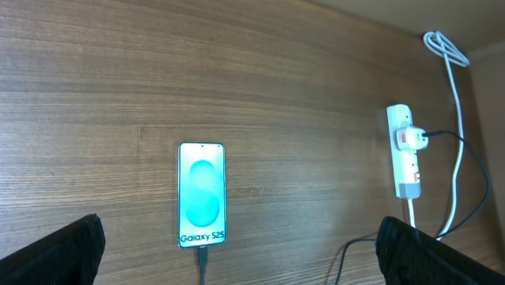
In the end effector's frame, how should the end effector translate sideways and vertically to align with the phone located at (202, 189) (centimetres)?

It's 6.1 centimetres to the left and 18.5 centimetres down in the gripper's frame.

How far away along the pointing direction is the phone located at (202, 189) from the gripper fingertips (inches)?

I'd say 10.2 inches.

